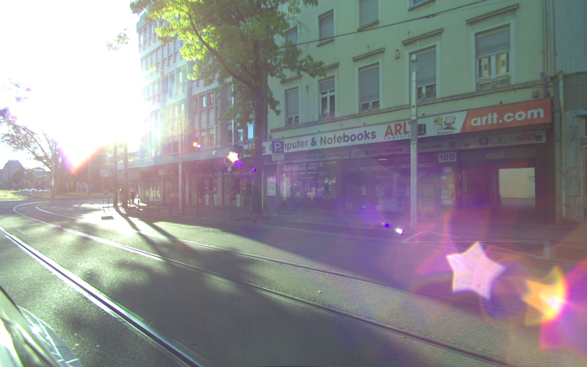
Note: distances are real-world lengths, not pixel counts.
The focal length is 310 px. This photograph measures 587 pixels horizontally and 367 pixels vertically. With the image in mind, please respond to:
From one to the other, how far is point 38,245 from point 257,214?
26.6ft

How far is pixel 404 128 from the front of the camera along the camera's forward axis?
12072 millimetres

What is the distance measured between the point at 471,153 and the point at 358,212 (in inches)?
205

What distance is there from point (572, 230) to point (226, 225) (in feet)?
34.5

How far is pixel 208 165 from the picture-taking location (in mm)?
24236

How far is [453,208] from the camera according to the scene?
12.5 m

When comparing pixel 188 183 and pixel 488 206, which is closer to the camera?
pixel 488 206

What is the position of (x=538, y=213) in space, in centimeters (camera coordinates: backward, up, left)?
(-1232, -120, -1009)

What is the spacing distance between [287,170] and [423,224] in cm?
1084

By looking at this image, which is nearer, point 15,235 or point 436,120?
point 15,235

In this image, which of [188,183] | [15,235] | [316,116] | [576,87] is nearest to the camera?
[15,235]

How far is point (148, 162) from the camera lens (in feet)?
86.2

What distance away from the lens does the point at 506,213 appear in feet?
40.9

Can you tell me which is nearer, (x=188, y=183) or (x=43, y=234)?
(x=43, y=234)

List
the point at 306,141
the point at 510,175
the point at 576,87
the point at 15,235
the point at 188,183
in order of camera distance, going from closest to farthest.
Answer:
the point at 15,235 < the point at 576,87 < the point at 306,141 < the point at 188,183 < the point at 510,175

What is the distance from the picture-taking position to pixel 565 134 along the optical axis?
1025 cm

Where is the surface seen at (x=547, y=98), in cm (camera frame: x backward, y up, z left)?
(-922, 246, -782)

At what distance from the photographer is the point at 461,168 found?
41.4 feet

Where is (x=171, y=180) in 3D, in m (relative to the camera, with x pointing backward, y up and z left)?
(-29.24, 0.18, 11.28)

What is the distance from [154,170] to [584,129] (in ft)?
101

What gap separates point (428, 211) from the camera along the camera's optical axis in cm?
1317

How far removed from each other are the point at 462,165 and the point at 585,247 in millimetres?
6233

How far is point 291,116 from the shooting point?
20884 millimetres
